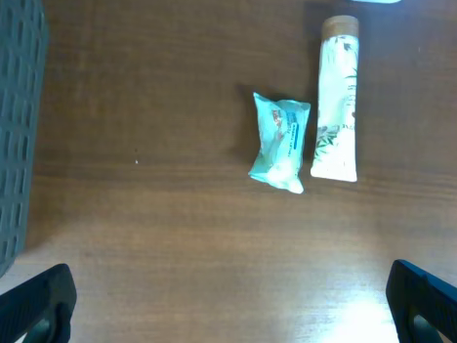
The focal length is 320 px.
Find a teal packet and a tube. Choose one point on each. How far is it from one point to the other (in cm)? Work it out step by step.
Teal packet: at (283, 114), depth ≈ 40.0 cm
Tube: at (335, 147), depth ≈ 40.0 cm
Gap across the image ≈ 7.7 cm
Depth gap = 40.0 − 40.0 = 0.0 cm
Total distance = √(gap across the image² + depth gap²) = √(7.7² + 0.0²) = 7.7 cm
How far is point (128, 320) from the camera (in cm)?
40.5
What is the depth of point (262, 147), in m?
0.410
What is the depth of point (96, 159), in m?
0.408
